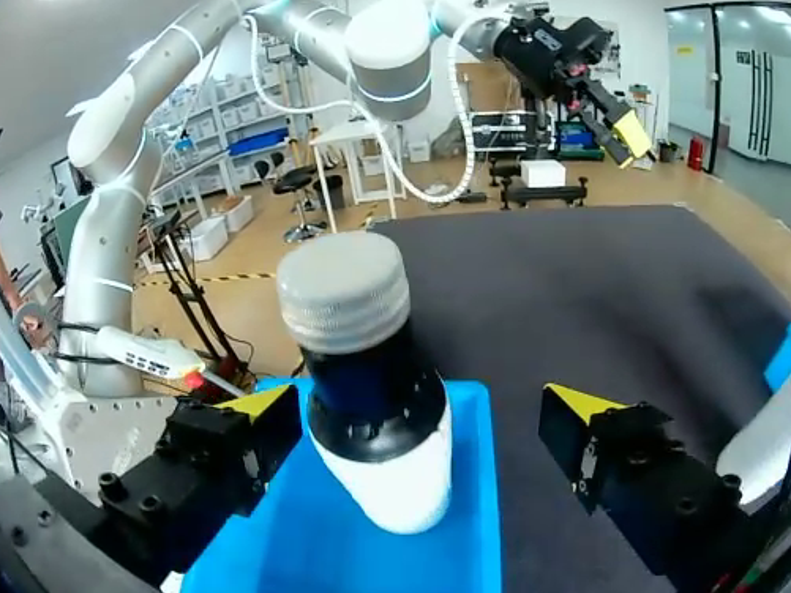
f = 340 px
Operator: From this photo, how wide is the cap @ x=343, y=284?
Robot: 1.4 in
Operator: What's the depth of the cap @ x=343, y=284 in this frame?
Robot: 3.4 in
